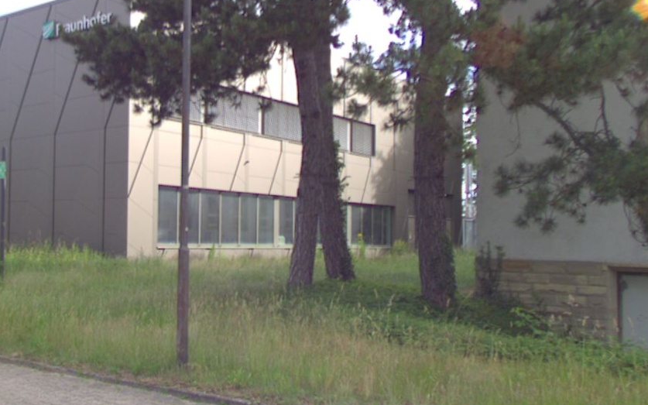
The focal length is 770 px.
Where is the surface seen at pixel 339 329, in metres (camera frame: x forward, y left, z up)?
(8.94, -0.15, -1.40)

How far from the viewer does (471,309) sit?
55.5 ft

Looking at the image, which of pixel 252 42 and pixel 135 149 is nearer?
pixel 252 42

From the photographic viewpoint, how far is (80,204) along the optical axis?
26640 mm

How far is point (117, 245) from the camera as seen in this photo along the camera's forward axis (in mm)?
25671

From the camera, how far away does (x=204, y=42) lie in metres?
11.5

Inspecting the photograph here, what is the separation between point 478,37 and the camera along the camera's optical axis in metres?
9.77

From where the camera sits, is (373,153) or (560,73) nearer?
(560,73)

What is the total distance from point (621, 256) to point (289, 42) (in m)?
10.4

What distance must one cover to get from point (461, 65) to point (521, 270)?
10684 millimetres

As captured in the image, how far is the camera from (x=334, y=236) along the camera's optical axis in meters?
18.0

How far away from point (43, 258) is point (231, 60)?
43.4ft

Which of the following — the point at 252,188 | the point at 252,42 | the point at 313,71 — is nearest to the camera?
the point at 252,42

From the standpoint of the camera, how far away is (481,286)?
22845 mm

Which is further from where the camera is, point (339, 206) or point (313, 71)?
point (339, 206)

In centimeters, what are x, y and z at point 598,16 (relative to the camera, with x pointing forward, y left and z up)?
(1193, -378, 255)

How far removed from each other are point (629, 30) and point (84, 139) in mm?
20213

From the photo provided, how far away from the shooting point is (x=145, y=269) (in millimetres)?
21944

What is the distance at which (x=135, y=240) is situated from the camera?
2576 centimetres

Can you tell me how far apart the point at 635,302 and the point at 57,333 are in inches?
527

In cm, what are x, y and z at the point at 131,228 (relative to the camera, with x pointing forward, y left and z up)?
(2557, 653, -84)

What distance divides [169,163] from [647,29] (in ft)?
64.2

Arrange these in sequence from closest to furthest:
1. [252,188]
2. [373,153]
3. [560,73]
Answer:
[560,73] → [252,188] → [373,153]
